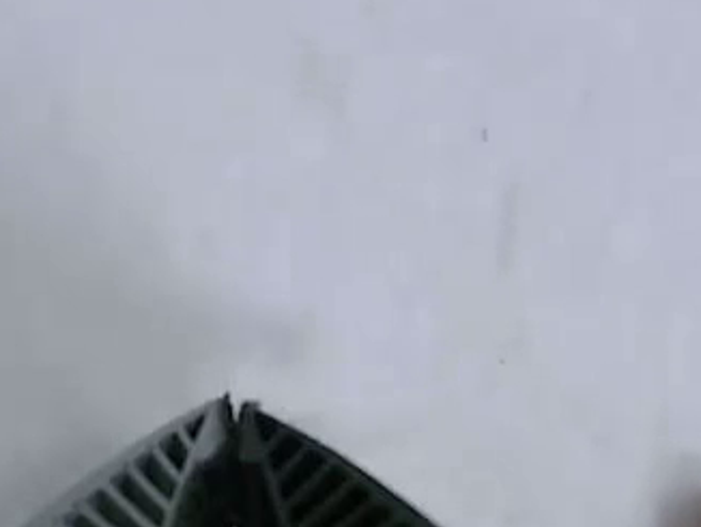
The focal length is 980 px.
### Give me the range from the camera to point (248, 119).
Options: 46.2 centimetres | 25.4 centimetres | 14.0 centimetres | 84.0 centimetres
14.0 centimetres

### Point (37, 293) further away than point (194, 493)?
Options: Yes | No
Yes

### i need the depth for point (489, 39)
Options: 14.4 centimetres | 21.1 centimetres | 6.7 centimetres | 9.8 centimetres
14.4 centimetres

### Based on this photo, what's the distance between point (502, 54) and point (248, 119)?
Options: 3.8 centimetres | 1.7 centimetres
3.8 centimetres

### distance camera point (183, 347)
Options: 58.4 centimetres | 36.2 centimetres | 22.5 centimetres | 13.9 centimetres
13.9 centimetres

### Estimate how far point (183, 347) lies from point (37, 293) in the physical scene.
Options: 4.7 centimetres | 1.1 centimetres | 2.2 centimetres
2.2 centimetres

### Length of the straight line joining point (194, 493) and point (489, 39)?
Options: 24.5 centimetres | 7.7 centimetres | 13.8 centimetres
7.7 centimetres

